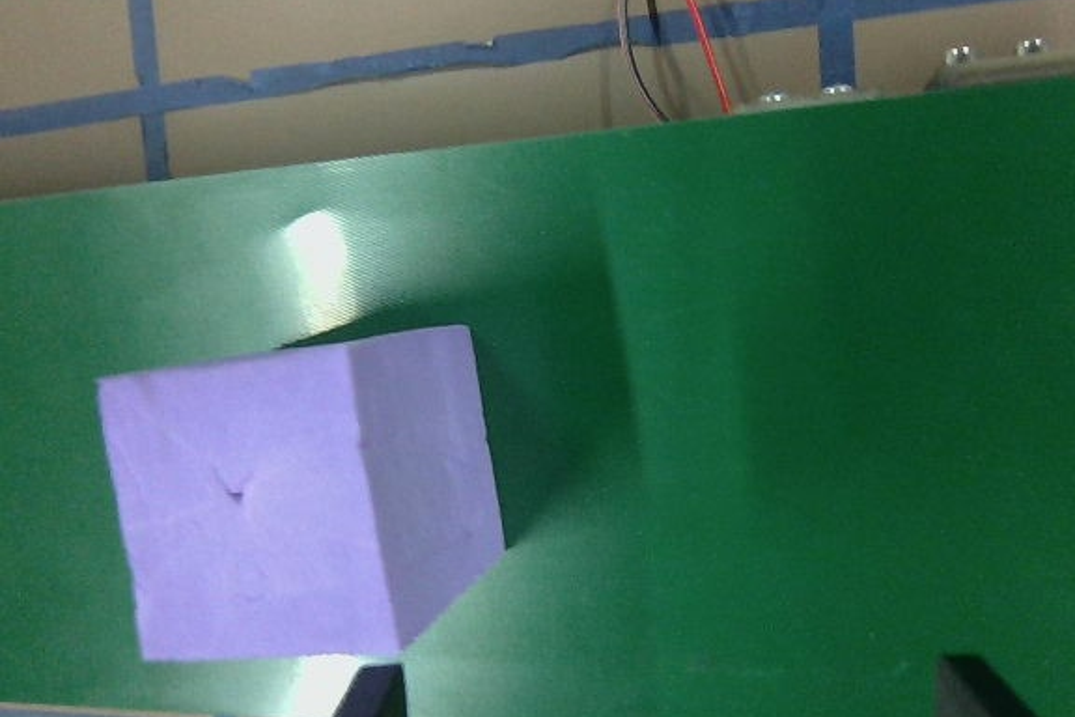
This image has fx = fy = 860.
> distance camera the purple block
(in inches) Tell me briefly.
The purple block has a depth from the camera of 6.4 inches.
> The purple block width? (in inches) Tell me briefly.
From the image, the width of the purple block is estimated at 3.2 inches.
